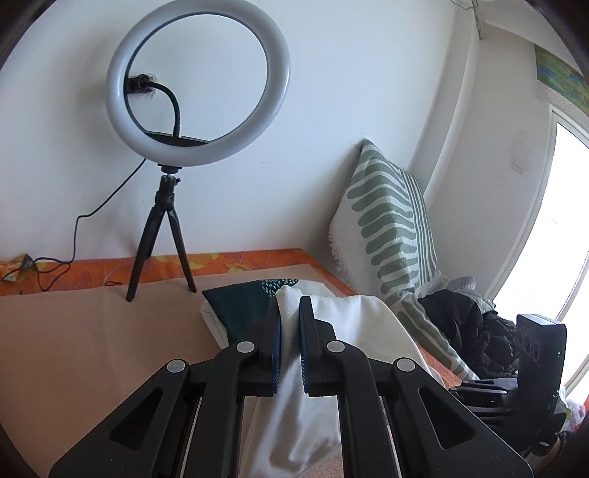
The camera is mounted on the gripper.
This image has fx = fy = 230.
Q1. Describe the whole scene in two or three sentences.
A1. The view is of a bright room with white walls and a window on the right, where a ring light on a small stand sits at the back of a light brown surface with an orange patterned edge. In front, two dark gripper fingers hold up some white fabric, with a dark green folded cloth just behind it. To the right are a striped cushion, a dark bundled item and a black device.

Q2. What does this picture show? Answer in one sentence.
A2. A black gripper is pinching a piece of white fabric above a flat, light brown surface, with a ring light and a white wall behind it.

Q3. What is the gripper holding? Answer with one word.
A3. Cloth

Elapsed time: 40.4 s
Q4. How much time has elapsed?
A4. 40.4 seconds

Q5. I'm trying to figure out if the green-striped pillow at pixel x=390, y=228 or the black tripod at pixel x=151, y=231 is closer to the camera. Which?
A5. black tripod

